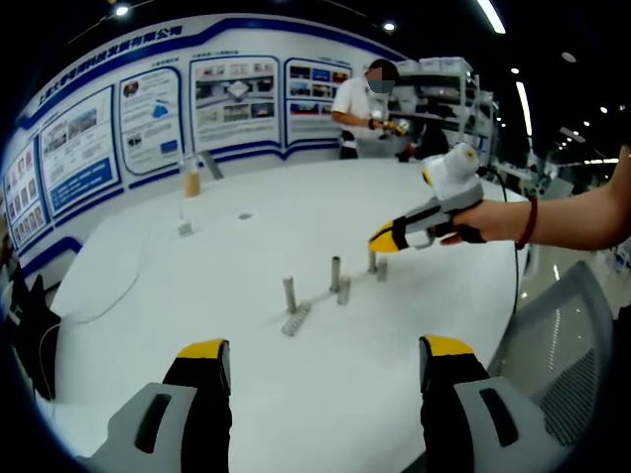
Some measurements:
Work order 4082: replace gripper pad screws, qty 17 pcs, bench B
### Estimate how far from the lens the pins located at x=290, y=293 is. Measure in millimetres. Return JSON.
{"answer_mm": 251}

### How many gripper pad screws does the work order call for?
17 pcs

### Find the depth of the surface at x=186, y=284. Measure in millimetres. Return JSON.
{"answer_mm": 316}

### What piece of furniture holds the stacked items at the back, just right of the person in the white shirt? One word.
Shelf

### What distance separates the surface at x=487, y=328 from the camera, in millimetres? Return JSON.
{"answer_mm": 208}

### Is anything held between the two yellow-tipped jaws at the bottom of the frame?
No, the jaws are open and empty.

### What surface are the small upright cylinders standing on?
They are standing on a large white tabletop.

